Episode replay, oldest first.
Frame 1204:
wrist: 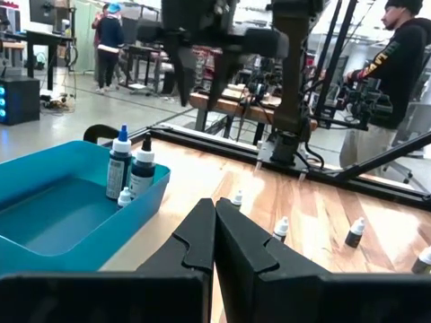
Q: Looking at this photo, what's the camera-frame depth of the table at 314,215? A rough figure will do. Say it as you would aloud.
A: five hundred sixty millimetres
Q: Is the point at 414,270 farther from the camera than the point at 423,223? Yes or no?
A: no
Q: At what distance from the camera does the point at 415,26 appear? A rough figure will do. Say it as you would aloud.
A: one thousand eight hundred seven millimetres
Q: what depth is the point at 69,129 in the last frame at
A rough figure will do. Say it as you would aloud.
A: three thousand thirty-six millimetres
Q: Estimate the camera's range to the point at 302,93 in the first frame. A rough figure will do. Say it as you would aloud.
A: six hundred forty-seven millimetres
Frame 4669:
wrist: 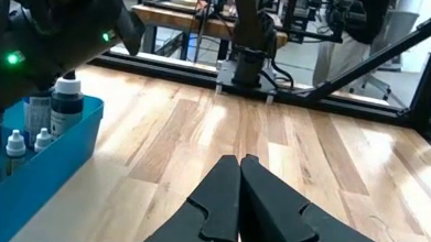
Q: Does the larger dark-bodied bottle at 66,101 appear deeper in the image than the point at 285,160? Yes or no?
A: no
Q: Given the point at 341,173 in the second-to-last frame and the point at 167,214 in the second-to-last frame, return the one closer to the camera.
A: the point at 167,214 in the second-to-last frame
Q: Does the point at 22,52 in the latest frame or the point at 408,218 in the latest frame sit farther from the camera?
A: the point at 408,218 in the latest frame
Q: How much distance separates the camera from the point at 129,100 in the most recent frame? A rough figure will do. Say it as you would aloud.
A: six hundred forty-two millimetres
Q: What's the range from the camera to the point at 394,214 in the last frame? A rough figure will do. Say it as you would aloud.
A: four hundred forty-eight millimetres
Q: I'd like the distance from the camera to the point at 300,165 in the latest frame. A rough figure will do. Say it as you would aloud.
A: five hundred thirty-three millimetres
